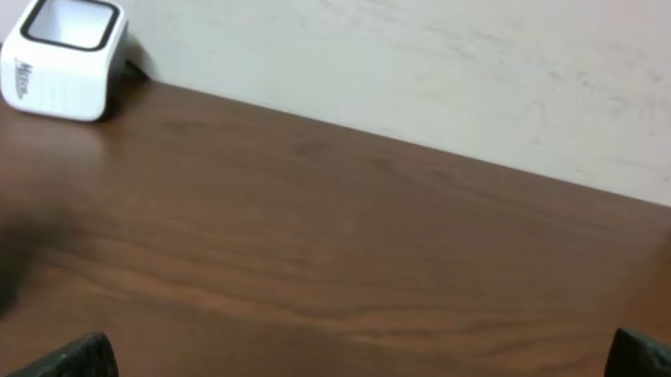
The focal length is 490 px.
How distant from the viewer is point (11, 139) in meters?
0.420

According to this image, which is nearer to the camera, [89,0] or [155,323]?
[155,323]

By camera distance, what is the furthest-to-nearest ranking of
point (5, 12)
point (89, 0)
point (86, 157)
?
point (5, 12)
point (89, 0)
point (86, 157)

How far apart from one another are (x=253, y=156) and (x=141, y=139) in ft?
0.349

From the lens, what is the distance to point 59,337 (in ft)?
0.890

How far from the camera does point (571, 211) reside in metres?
0.567

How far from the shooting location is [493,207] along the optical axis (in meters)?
0.527

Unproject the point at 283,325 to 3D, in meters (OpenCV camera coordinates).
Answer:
(-0.033, 0.089, 0.316)

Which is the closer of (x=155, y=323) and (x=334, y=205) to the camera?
(x=155, y=323)

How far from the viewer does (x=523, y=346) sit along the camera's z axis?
35.3 cm

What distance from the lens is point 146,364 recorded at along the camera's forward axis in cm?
26.9

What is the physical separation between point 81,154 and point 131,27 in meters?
0.202

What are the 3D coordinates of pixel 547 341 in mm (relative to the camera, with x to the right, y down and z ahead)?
(164, 118, 364)

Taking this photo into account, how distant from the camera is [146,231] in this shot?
36.4cm

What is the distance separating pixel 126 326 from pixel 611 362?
0.267m

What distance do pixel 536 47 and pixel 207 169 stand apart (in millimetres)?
394

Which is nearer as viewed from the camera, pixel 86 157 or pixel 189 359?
pixel 189 359

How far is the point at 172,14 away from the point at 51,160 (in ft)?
0.750

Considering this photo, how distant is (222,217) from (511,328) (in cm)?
24.4

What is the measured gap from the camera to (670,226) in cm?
60.0

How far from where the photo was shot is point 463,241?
456 millimetres

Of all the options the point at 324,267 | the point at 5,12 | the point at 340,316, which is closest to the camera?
the point at 340,316

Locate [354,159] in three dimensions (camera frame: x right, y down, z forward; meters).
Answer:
(0.022, -0.032, 0.545)
